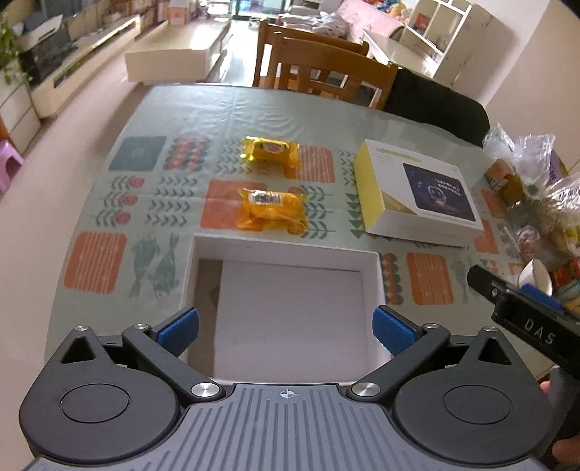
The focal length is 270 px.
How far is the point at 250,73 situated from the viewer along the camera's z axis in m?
2.070

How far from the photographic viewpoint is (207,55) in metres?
1.623

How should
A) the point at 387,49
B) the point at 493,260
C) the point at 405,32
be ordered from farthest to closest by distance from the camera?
the point at 405,32 → the point at 387,49 → the point at 493,260

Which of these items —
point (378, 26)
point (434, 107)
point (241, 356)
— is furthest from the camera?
point (378, 26)

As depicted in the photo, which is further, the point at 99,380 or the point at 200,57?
the point at 200,57

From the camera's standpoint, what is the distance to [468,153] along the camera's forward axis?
71.6 centimetres

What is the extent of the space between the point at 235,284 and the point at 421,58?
6.332 ft

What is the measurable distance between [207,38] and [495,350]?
2.468 metres

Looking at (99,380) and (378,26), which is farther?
(378,26)

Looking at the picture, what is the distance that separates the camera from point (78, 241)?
352 millimetres

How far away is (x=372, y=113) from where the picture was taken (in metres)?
0.675

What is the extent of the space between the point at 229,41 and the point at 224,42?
43.4 cm

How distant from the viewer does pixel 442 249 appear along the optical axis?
48.5 cm

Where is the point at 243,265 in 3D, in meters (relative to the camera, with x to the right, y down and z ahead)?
(-0.062, 0.024, 0.384)

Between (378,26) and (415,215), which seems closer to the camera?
(415,215)

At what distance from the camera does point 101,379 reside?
5.5 cm

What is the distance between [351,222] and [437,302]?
0.216m

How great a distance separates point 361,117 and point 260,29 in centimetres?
51.0

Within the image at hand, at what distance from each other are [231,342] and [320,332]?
0.122 metres

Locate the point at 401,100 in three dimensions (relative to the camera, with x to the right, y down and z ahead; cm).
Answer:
(37.5, -48.4, 74.0)

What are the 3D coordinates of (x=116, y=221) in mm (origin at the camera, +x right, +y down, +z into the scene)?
(-282, -44, 384)

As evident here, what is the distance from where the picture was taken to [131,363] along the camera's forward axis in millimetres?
84

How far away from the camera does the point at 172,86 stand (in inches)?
23.14
